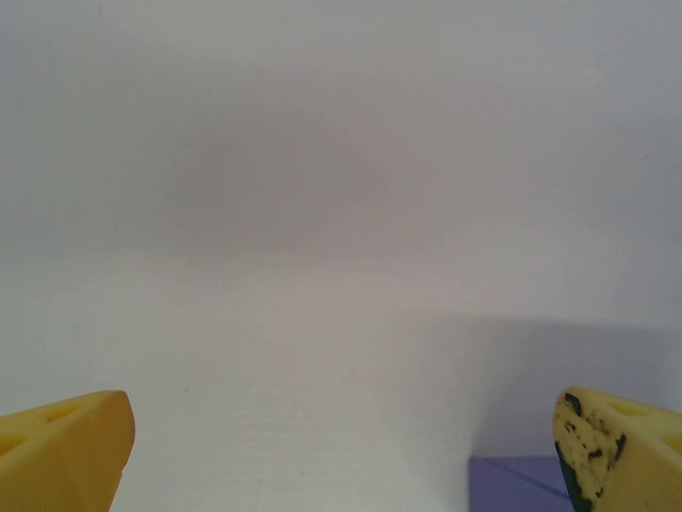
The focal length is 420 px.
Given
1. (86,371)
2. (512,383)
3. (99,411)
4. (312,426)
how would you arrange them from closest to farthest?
(99,411) → (86,371) → (312,426) → (512,383)

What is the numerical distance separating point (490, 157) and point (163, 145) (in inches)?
7.35

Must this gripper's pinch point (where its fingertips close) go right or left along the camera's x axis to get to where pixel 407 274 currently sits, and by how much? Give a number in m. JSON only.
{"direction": "right", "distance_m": 0.036}

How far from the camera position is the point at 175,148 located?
0.669 feet

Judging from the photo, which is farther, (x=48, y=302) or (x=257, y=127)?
(x=257, y=127)

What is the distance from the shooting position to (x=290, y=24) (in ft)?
0.760

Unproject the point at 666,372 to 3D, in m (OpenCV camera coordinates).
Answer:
(0.214, 0.076, 0.269)

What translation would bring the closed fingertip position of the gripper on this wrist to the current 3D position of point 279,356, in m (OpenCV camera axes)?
(-0.030, 0.014, 0.109)

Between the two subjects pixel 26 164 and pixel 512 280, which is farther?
pixel 512 280

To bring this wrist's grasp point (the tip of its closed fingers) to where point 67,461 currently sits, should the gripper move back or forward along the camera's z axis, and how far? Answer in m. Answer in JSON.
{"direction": "back", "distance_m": 0.019}

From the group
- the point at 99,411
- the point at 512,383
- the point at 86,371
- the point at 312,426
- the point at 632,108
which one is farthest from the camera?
the point at 632,108

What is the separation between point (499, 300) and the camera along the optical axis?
0.793 ft

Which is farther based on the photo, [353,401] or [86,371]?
[353,401]

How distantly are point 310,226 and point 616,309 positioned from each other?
205 millimetres

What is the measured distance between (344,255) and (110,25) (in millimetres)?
163

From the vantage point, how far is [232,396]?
7.63 inches

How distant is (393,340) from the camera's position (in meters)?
0.220

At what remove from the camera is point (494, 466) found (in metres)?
0.208

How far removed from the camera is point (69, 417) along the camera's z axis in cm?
7.7

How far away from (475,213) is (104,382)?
210 mm

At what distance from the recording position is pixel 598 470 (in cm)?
7.8

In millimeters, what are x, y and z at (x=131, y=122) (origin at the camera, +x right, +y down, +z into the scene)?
(-99, -64, 200)

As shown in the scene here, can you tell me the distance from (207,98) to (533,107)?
0.204 meters

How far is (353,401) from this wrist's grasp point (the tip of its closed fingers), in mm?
122

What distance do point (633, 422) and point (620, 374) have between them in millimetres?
229

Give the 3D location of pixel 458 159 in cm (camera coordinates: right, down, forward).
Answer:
(7.3, -5.8, 24.9)

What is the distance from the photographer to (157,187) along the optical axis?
19.9 centimetres
